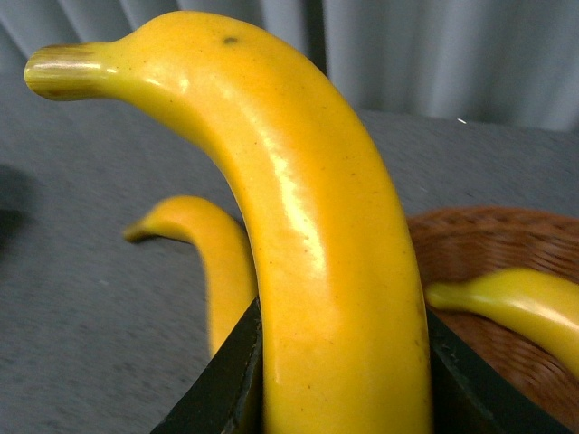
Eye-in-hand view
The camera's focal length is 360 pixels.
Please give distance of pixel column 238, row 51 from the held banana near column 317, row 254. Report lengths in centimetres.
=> Approximately 5.0cm.
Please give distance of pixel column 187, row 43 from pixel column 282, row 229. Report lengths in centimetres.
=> Approximately 5.1cm.
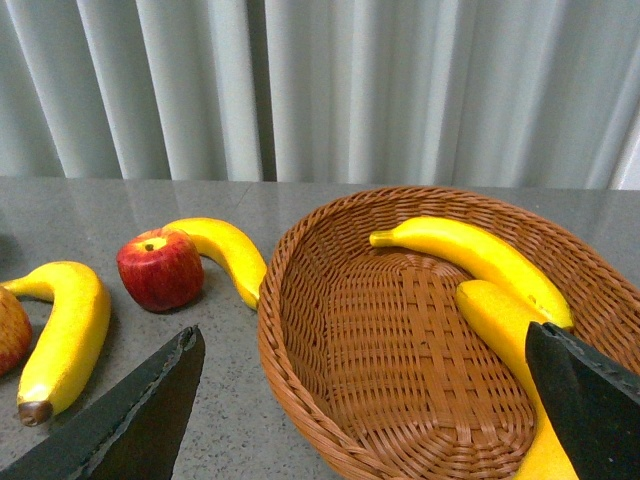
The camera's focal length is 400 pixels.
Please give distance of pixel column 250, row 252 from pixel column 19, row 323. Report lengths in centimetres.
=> Approximately 18.5cm.
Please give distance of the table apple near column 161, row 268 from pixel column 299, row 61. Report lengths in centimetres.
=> Approximately 37.9cm.
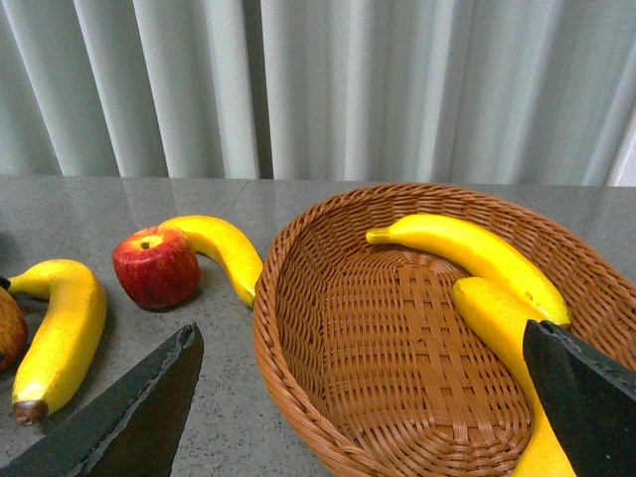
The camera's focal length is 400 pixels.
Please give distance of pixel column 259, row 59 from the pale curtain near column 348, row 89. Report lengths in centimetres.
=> Approximately 13.4cm.
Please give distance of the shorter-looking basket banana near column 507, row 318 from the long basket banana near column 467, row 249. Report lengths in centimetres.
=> Approximately 9.8cm.
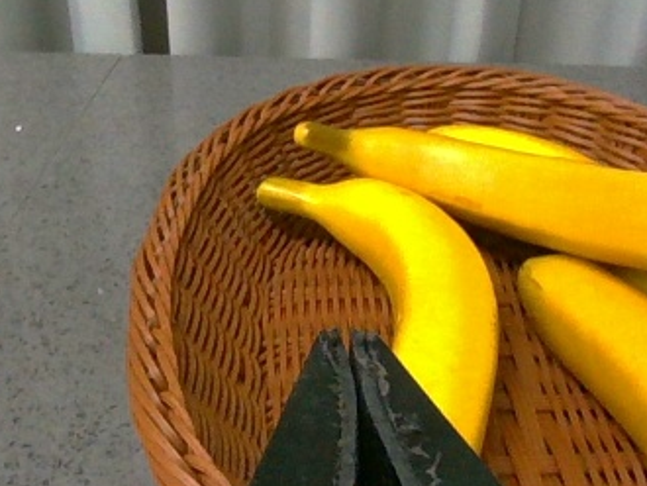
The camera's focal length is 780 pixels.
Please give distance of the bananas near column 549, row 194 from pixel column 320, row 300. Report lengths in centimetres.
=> Approximately 10.4cm.
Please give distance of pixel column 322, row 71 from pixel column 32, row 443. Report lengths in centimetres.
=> Approximately 38.6cm.
